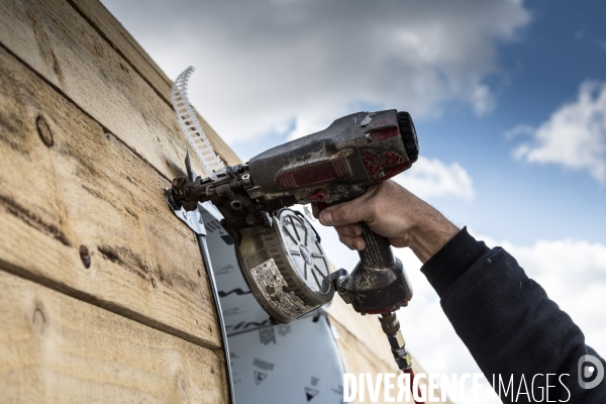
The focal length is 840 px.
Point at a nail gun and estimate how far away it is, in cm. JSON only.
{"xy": [288, 231], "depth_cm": 95.9}
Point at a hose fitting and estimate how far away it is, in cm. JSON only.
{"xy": [396, 339], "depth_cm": 104.4}
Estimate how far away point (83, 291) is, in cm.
65.5
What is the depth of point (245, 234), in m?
0.924
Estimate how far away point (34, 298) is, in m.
0.619
